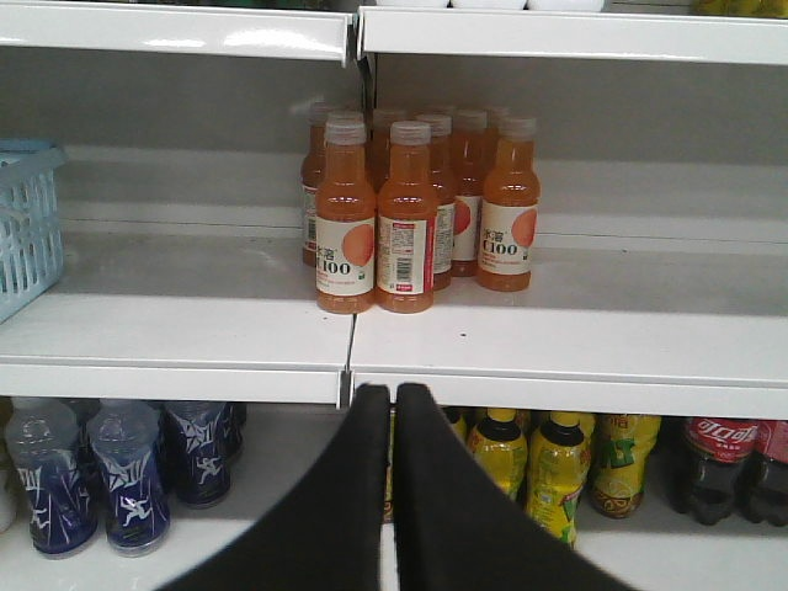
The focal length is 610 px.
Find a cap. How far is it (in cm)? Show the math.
Pixel: (406, 132)
Edges: (390, 132), (430, 132)
Size in the image = 430 - 390 = 40 px
Actual size ~ 3.8 cm
Depth = focal length * actual size / size in the image = 610 * 3.8 / 40 = 58.0 cm
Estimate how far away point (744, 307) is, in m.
0.693
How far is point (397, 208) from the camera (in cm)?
60.8
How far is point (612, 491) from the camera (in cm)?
76.4
